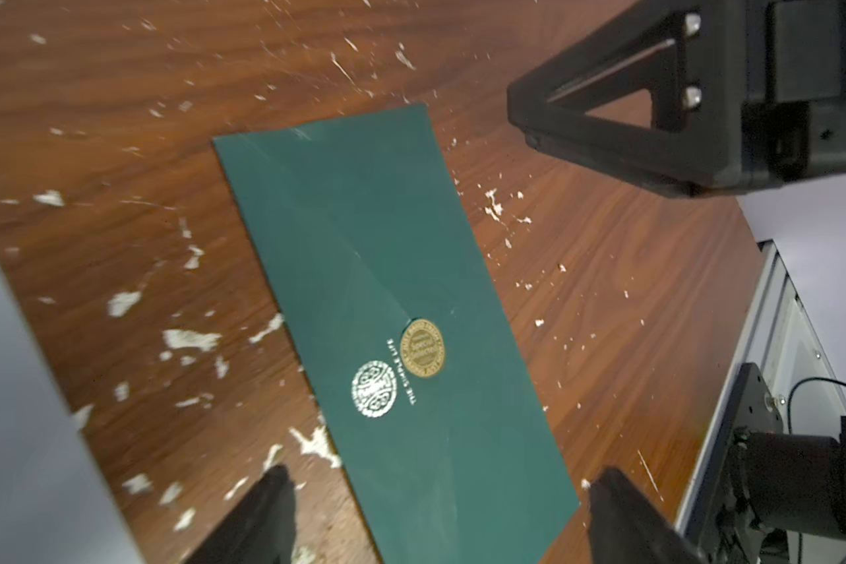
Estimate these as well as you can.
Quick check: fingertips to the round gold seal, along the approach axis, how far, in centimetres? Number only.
9.5
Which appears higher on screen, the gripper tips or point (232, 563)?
the gripper tips
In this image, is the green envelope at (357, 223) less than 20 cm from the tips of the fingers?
yep
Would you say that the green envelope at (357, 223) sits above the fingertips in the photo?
yep
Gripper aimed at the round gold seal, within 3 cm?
nope
